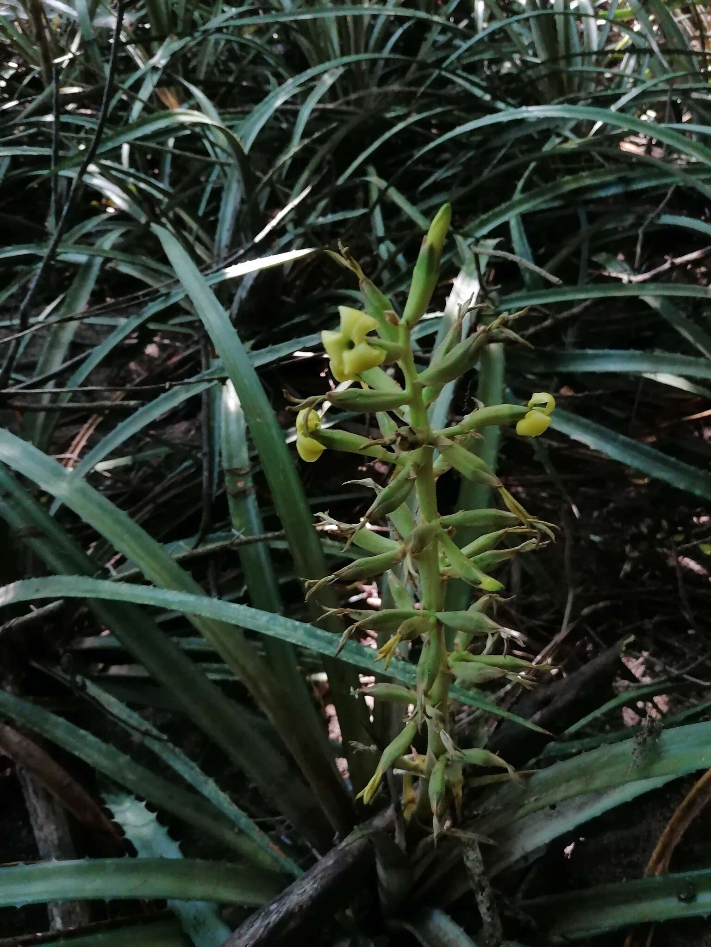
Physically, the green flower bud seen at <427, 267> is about 6 cm in length.
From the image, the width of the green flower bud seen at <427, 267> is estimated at 1 cm.
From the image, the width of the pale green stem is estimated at 1 cm.
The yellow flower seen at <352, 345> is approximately 3 cm in width.
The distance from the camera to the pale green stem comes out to 40 cm.
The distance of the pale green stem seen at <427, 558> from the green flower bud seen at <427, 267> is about 15 cm.
